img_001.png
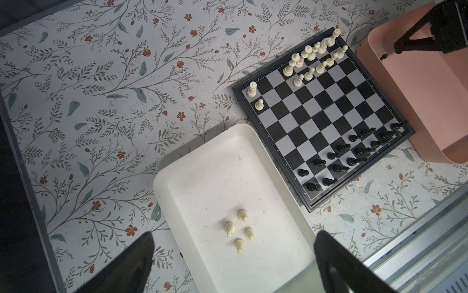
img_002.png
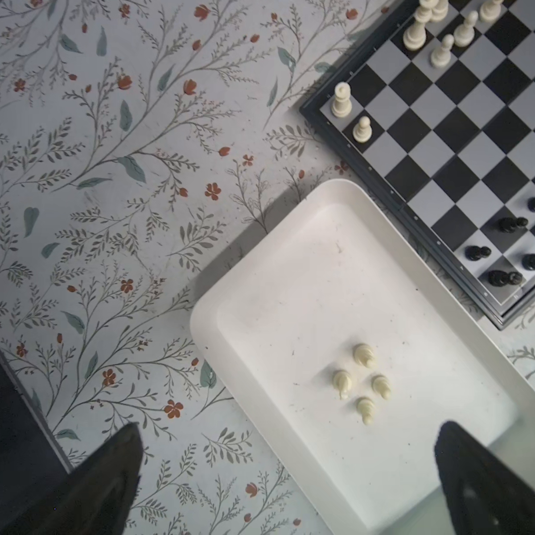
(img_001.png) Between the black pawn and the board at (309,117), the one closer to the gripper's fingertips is the black pawn.
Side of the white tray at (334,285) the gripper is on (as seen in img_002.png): left
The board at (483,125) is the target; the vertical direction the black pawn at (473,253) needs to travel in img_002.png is up.
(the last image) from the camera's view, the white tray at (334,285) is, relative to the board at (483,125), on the left.
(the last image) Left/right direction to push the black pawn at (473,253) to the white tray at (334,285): left.
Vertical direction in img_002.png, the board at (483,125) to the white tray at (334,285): down.
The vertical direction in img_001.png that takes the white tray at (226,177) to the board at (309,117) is up.
